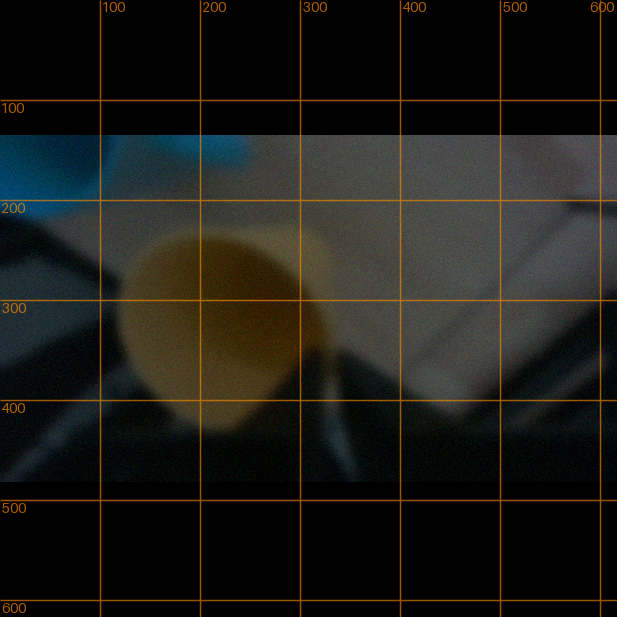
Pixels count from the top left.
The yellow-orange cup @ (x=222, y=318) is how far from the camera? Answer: 16.7 cm
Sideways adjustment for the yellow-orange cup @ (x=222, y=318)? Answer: left by 5.6 cm
